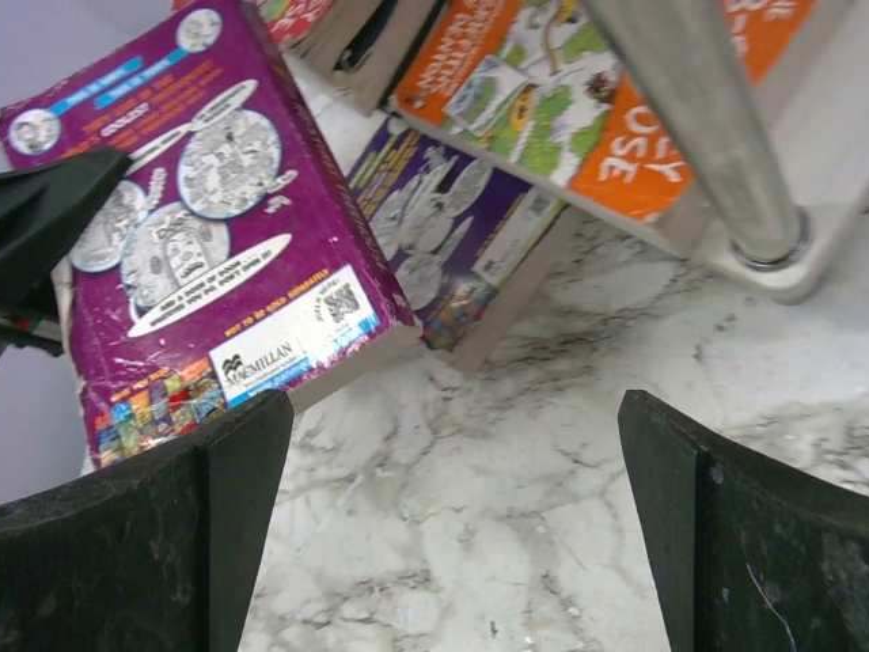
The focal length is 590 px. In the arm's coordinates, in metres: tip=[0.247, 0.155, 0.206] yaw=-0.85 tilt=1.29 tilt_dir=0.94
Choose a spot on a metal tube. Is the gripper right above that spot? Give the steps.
Metal tube: at (667, 34)
Going straight down, the gripper lands at: (688, 466)
Offset right in the picture ≈ 0.068 m (as if seen from straight overhead; perspective puts the point's pixel left of the landing spot)
Offset up in the picture ≈ 0.068 m
Picture right, in the arm's axes = (cos(yaw), sin(yaw)) = (cos(-0.85), sin(-0.85)) = (0.660, -0.751)
Picture up, in the arm's axes = (-sin(yaw), cos(yaw)) = (0.751, 0.660)
Move = offset right * picture right + offset up * picture up = 0.068 * (0.660, -0.751) + 0.068 * (0.751, 0.660) = (0.096, -0.006) m
New position = tip + move = (0.247, 0.155) + (0.096, -0.006) = (0.343, 0.149) m
Distance to move = sqrt(0.096^2 + (-0.006)^2) = 0.096 m
Lined up (within 0.02 m)? 0.096 >= 0.02, so no
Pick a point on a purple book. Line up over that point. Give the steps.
Purple book: at (227, 285)
Going straight down, the gripper lands at: (688, 466)
Offset right in the picture ≈ -0.118 m
Offset up in the picture ≈ 0.064 m
Picture right, in the arm's axes = (cos(yaw), sin(yaw)) = (cos(-0.85), sin(-0.85)) = (0.660, -0.751)
Picture up, in the arm's axes = (-sin(yaw), cos(yaw)) = (0.751, 0.660)
Move = offset right * picture right + offset up * picture up = -0.118 * (0.660, -0.751) + 0.064 * (0.751, 0.660) = (-0.030, 0.131) m
New position = tip + move = (0.247, 0.155) + (-0.030, 0.131) = (0.217, 0.286) m
Distance to move = sqrt((-0.030)^2 + 0.131^2) = 0.134 m
Already lined up (within 0.02 m)? 0.134 >= 0.02, so no
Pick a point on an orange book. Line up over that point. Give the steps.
Orange book: at (515, 88)
Going straight down, the gripper lands at: (688, 466)
Offset right in the picture ≈ -0.034 m
Offset up in the picture ≈ 0.183 m
Picture right, in the arm's axes = (cos(yaw), sin(yaw)) = (cos(-0.85), sin(-0.85)) = (0.660, -0.751)
Picture up, in the arm's axes = (-sin(yaw), cos(yaw)) = (0.751, 0.660)
Move = offset right * picture right + offset up * picture up = -0.034 * (0.660, -0.751) + 0.183 * (0.751, 0.660) = (0.115, 0.146) m
New position = tip + move = (0.247, 0.155) + (0.115, 0.146) = (0.362, 0.301) m
Distance to move = sqrt(0.115^2 + 0.146^2) = 0.186 m
Already lined up (within 0.02 m)? 0.186 >= 0.02, so no
